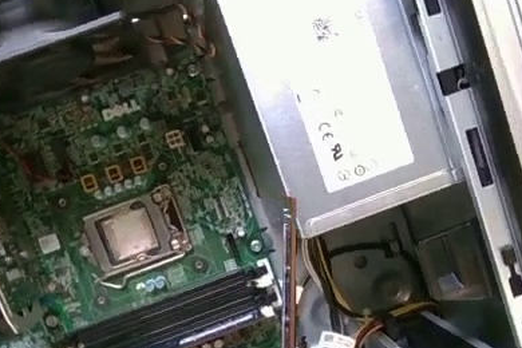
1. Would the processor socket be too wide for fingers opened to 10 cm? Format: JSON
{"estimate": false}
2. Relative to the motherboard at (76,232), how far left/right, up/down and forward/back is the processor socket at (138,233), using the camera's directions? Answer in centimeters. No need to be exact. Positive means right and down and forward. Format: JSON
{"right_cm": 4, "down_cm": 0, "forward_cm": 0}
